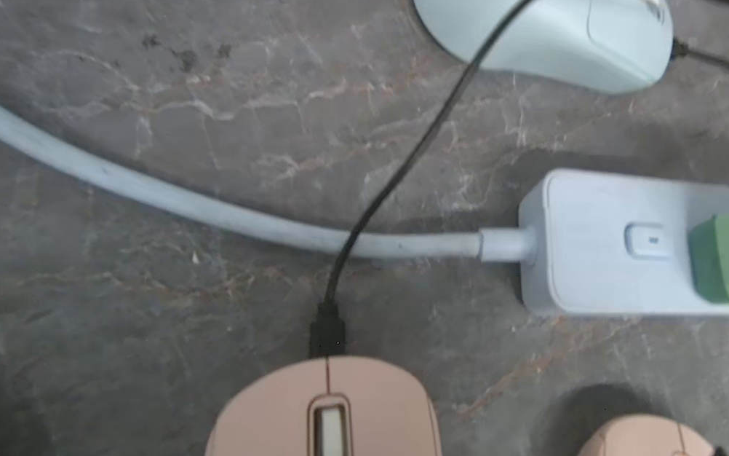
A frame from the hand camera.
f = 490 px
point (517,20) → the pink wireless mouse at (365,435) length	5.2 inches
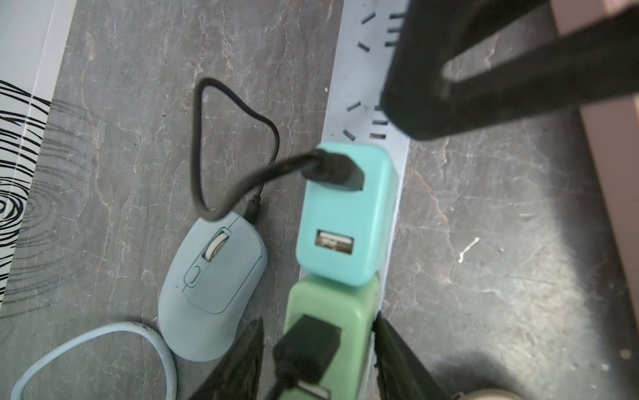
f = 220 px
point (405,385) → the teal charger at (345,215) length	1.8 inches
